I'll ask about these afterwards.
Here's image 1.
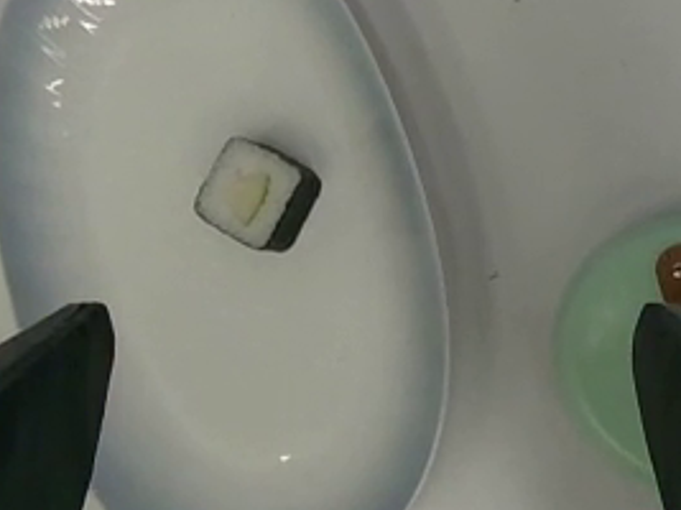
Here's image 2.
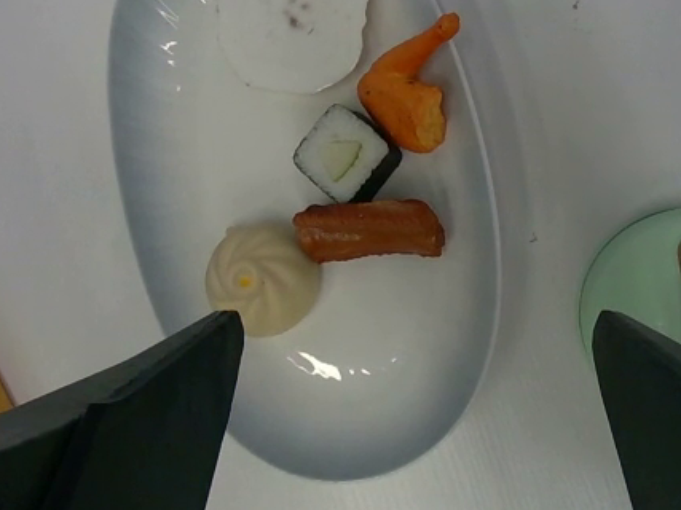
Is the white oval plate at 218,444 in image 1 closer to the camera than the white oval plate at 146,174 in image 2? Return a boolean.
false
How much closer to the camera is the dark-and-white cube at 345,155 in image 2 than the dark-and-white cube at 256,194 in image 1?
4 in
